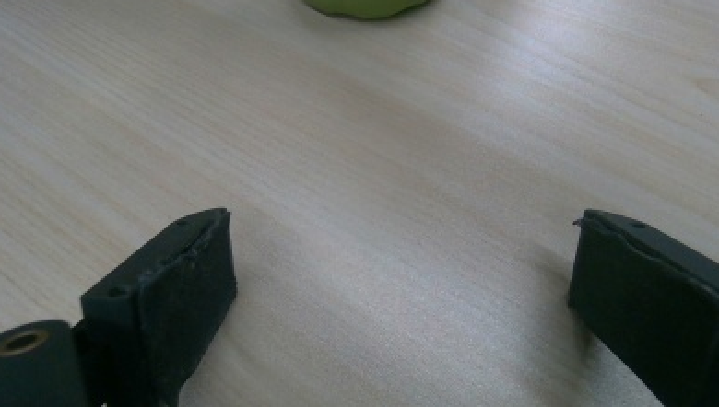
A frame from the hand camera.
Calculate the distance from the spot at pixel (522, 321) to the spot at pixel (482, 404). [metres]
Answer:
0.022 m.
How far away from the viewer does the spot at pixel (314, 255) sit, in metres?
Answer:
0.107 m.
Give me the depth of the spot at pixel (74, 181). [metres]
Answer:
0.119 m.
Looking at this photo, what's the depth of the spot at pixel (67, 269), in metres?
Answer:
0.106 m.
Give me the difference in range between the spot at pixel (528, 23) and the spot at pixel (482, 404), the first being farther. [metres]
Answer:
0.057 m.
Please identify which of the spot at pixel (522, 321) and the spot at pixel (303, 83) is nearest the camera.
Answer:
The spot at pixel (522, 321).
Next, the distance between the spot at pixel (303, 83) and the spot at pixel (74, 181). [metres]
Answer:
0.075 m.
